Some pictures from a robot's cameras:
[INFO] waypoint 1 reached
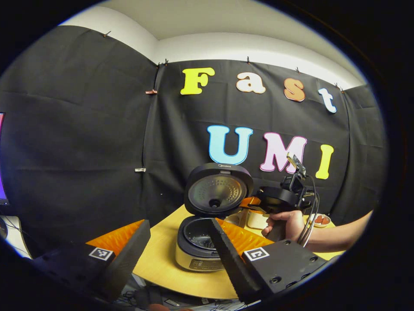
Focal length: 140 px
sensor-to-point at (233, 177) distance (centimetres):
43
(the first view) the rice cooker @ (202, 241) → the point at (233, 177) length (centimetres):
32
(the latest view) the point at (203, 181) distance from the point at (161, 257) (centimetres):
37
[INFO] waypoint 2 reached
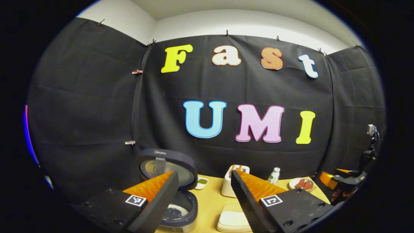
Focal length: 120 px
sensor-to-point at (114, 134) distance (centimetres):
78
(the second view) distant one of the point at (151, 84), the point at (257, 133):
point at (151, 84)
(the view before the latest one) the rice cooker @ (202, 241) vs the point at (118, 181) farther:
point at (118, 181)
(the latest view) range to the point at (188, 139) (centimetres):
95
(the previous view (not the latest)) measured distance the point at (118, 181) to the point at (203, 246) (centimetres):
73
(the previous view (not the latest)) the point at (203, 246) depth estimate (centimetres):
43
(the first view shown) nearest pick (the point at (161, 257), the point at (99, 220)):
point at (161, 257)
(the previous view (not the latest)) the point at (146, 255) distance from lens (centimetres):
35
